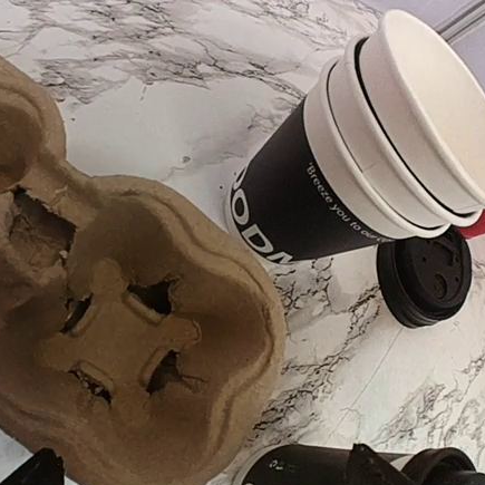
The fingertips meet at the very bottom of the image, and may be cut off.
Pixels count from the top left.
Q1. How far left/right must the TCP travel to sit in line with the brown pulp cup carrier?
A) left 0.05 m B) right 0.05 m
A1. A)

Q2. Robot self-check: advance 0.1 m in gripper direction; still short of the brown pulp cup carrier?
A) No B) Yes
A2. A)

